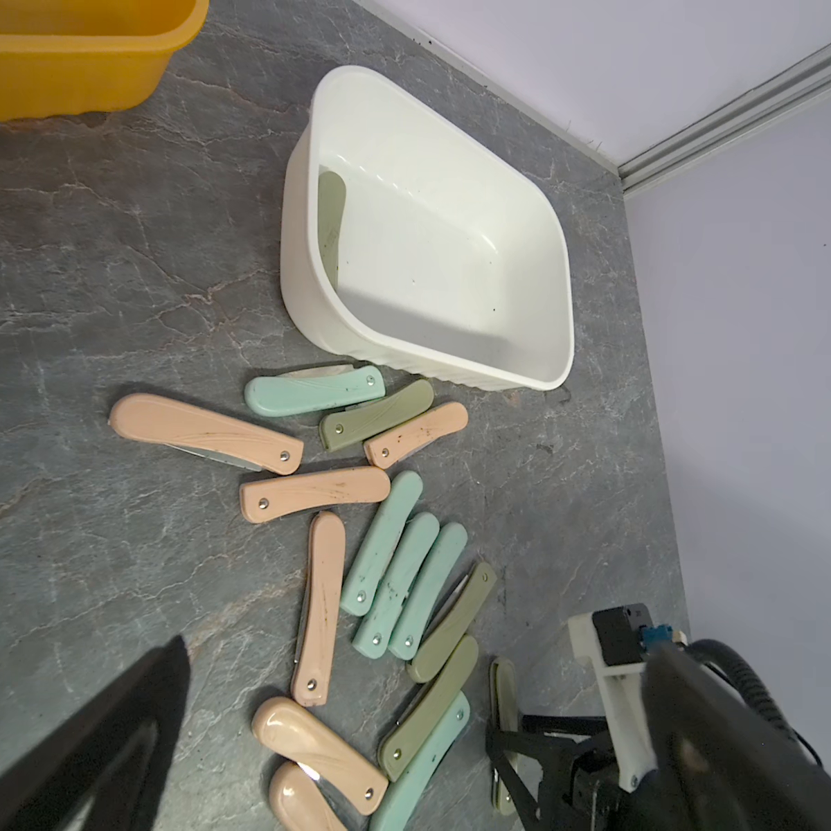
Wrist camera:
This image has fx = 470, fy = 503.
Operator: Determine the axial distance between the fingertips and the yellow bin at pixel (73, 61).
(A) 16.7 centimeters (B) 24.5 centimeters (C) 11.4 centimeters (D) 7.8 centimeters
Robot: (A)
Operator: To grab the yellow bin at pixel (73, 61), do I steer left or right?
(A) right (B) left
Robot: (B)
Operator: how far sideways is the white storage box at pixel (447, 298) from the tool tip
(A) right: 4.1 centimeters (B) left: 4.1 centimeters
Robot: (A)
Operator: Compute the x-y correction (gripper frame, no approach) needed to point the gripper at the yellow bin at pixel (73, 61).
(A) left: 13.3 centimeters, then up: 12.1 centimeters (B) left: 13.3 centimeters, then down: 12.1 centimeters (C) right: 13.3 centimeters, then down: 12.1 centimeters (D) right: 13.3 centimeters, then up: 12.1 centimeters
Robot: (A)
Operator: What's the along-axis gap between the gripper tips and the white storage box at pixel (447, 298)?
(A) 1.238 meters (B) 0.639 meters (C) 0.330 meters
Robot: (C)
